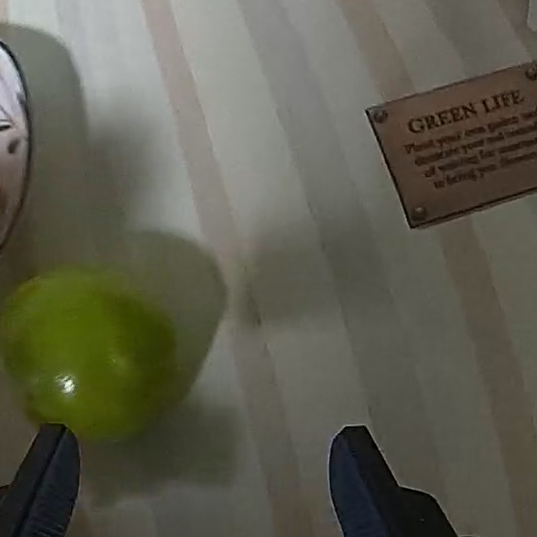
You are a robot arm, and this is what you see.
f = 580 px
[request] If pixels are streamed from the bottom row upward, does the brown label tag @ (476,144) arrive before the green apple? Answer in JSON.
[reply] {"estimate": "no"}
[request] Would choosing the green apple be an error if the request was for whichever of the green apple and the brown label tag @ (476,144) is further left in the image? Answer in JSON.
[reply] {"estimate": "no"}
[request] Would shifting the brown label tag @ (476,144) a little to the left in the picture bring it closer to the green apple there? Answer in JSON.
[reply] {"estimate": "yes"}
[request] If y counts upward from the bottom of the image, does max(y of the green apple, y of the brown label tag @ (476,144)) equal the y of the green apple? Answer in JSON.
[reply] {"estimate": "no"}
